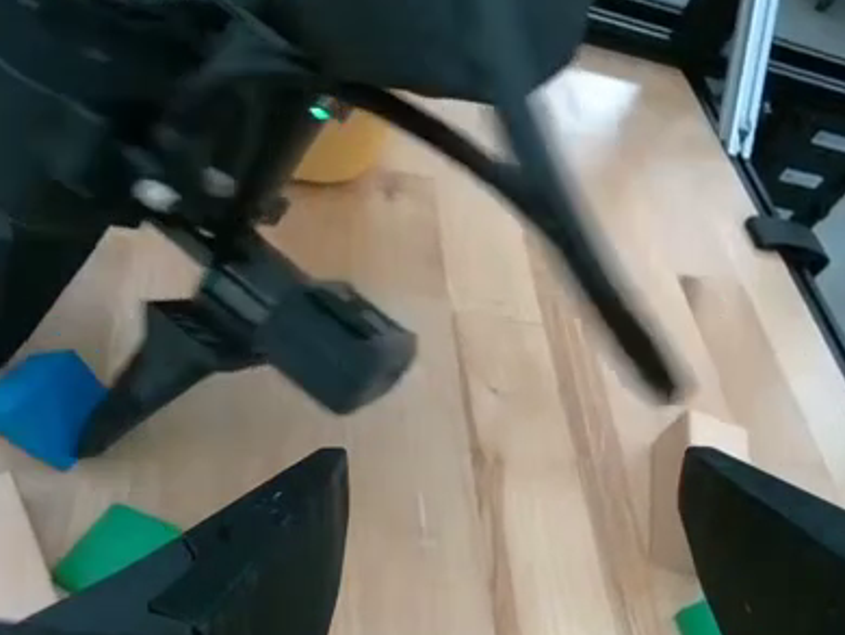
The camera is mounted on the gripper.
Prompt: Does pointing the jaws straight at the yellow plastic bin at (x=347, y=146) require an upward or a downward shift in the gripper camera image?
Response: up

Prompt: How far does the yellow plastic bin sit to either side of the jaws, in centimeters?
Response: left: 5.7

Prompt: How far does the blue block lie from the point of view of this shot, in centimeters?
Response: 21.9

